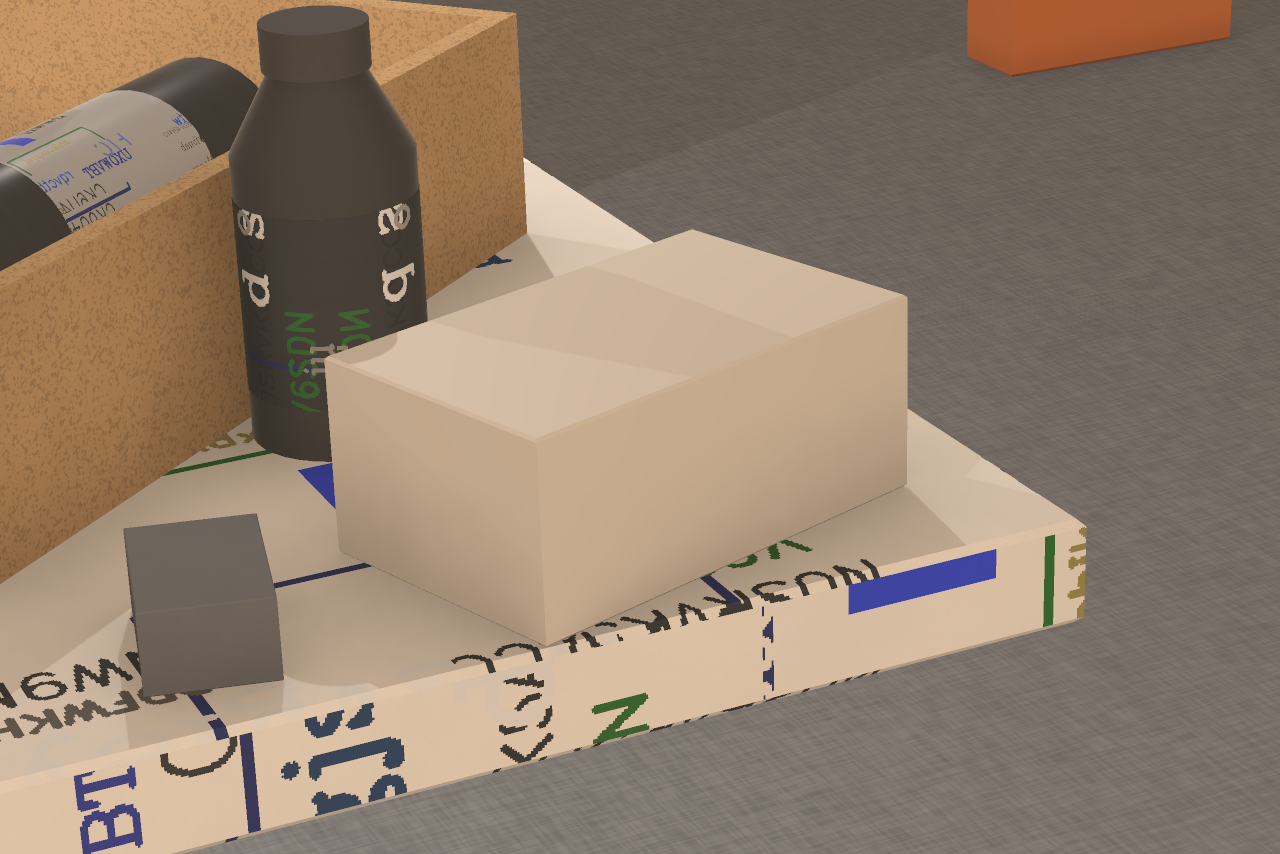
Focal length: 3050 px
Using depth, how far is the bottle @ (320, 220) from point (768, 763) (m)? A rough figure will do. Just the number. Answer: 1.23
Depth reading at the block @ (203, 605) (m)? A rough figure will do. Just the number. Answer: 0.71
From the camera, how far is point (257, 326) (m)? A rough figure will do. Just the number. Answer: 0.83
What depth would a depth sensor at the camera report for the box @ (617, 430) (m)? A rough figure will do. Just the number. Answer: 0.73
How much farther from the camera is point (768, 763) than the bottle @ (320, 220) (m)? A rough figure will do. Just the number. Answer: 1.19
